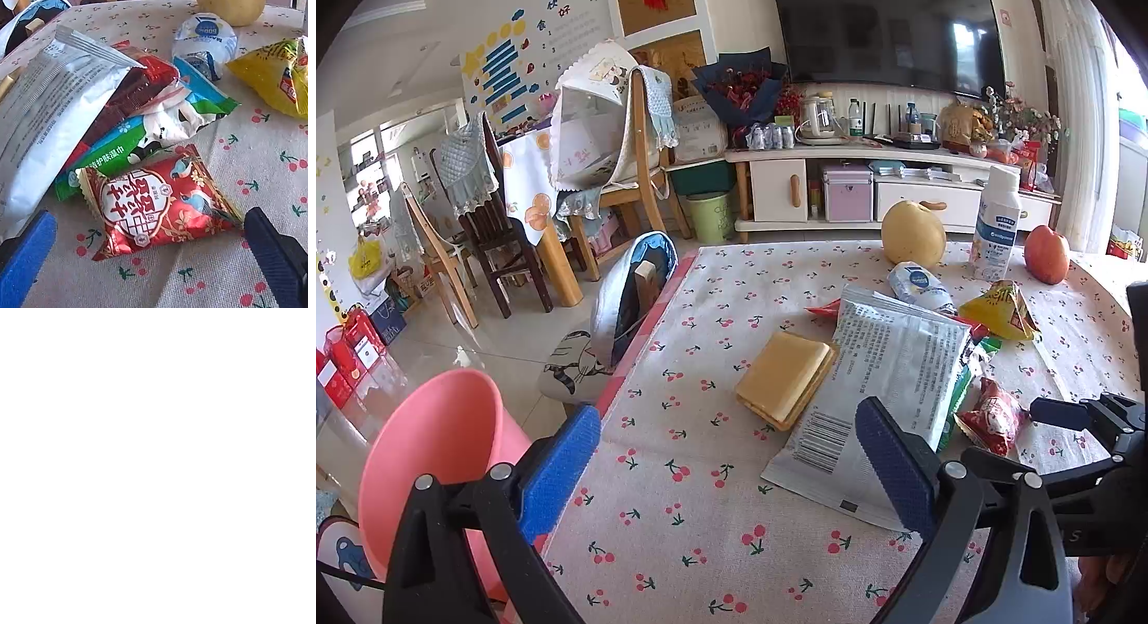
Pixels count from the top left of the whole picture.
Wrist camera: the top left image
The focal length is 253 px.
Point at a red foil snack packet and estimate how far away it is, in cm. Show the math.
Pixel: (158, 200)
Edge pixels: (150, 164), (168, 244)
Apparent size = sqrt((168 - 150)**2 + (244 - 164)**2) = 82 px
Real size ~ 3.9 cm
Distance = focal length * real size / apparent size = 253 * 3.9 / 82 = 12.0 cm
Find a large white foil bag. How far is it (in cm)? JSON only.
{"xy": [52, 114], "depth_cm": 12.1}
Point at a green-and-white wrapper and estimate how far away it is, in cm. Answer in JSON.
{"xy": [146, 134], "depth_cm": 13.6}
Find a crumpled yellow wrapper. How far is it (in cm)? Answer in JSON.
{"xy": [293, 77], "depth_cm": 13.7}
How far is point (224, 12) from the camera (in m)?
0.224
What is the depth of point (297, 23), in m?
0.239
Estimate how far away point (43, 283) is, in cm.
11.1
